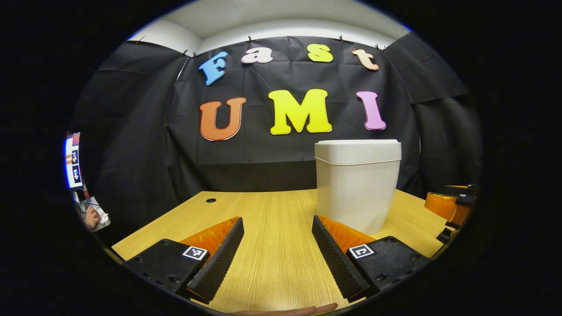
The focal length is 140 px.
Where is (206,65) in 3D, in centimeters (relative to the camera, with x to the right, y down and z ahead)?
(-52.5, -78.0, 66.9)

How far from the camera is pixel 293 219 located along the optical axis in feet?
1.39

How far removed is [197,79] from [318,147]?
0.96 meters

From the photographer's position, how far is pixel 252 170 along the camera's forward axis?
71.3cm

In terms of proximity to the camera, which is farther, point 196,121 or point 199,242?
point 196,121

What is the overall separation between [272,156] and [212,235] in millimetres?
621

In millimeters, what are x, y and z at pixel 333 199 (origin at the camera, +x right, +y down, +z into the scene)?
(111, 87, 261)

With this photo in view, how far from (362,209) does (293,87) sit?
0.76 metres

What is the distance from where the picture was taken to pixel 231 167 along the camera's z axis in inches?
28.22

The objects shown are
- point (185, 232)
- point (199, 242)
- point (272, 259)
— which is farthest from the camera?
point (185, 232)

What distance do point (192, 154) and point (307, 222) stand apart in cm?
71.5

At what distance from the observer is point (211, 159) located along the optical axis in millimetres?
719

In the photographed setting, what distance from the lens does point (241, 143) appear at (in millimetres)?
716

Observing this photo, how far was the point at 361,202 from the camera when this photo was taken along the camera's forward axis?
0.818 feet

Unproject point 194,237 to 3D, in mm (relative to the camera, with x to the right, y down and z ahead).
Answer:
(-72, 73, 86)

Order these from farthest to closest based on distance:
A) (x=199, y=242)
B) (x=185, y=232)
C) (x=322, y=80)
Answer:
1. (x=322, y=80)
2. (x=185, y=232)
3. (x=199, y=242)

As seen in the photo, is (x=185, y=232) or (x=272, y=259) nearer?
(x=272, y=259)

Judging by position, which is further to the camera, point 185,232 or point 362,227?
point 185,232

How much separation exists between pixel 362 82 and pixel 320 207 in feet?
2.92

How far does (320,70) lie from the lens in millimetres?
684

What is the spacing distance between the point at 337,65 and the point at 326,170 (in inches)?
35.77

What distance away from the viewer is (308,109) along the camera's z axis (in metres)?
0.71

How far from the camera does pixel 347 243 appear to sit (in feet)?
0.28
